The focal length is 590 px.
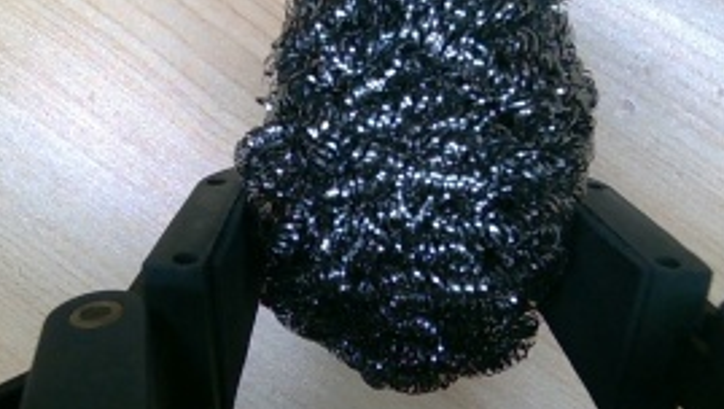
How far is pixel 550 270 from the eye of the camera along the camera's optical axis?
0.277ft

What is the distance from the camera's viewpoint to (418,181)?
7.6 cm

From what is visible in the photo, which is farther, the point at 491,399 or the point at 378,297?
the point at 491,399

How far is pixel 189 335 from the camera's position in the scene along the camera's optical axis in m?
0.073

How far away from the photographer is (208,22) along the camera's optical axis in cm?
15.4

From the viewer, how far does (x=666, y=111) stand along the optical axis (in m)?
0.149

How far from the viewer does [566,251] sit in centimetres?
8.7

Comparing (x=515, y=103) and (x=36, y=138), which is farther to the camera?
(x=36, y=138)

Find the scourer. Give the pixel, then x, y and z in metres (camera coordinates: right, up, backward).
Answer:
(423,138), at (0.008, 0.009, -0.075)

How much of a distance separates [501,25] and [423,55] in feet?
0.035

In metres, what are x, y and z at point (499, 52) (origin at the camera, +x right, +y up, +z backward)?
(0.018, 0.019, -0.075)

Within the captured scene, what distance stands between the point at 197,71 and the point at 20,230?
0.068 metres

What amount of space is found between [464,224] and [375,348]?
0.075ft

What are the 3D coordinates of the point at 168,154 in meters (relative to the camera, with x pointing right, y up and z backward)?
(-0.053, 0.014, -0.158)

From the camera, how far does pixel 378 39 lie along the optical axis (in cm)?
7.4

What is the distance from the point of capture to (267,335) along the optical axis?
16.0cm

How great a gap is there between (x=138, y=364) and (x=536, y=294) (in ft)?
0.174
